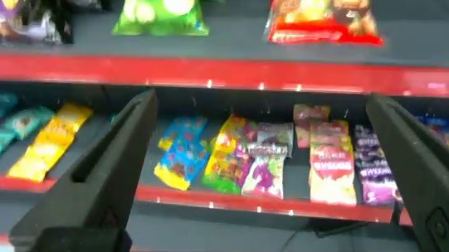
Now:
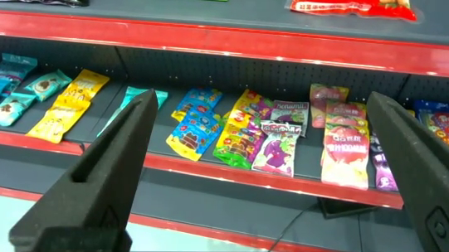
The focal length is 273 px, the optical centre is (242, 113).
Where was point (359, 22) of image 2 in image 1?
[332, 50]
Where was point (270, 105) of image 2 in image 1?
[256, 128]
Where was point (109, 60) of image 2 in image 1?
[92, 93]
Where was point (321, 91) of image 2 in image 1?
[304, 111]
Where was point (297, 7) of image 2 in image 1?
[274, 39]
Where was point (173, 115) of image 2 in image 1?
[160, 145]
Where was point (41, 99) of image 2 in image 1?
[21, 137]
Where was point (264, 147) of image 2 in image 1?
[252, 171]
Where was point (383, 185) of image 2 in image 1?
[370, 200]
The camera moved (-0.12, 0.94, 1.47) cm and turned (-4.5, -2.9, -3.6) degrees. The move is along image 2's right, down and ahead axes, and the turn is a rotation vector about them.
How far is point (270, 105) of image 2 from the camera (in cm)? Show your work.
In image 1: (256, 128)
Lens distortion: small
With the camera's turn undone = (256, 128) rotated by (4.5, 2.9, 3.6) degrees = (270, 108)
Shift in y = 108 - 105 = 3 px, too small to triangulate
Estimated depth ~ 83.4 cm
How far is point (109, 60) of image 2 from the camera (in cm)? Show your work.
In image 1: (92, 93)
Lens distortion: small
With the camera's turn undone = (92, 93) rotated by (4.5, 2.9, 3.6) degrees = (110, 63)
Shift in y = 63 - 60 = 3 px, too small to triangulate
Estimated depth ~ 92.7 cm
